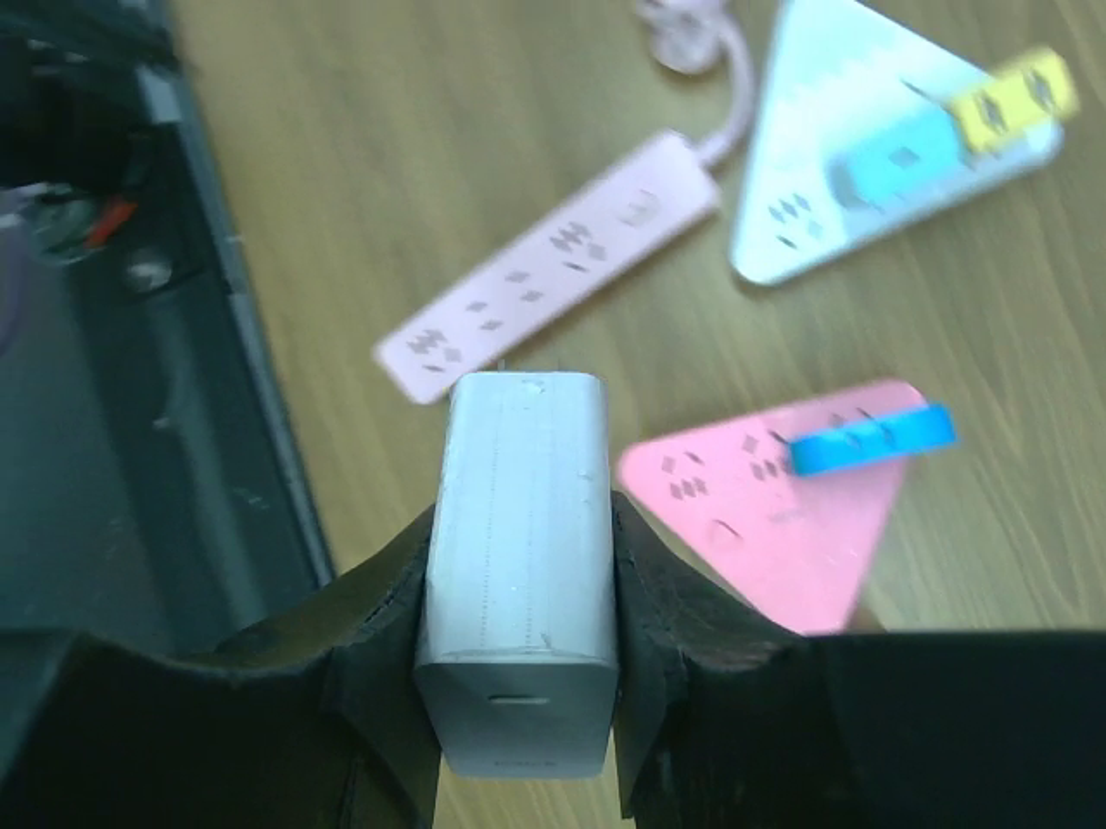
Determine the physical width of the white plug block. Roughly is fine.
roughly 3 cm
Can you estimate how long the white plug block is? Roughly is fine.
roughly 7 cm
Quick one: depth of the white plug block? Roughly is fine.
roughly 10 cm
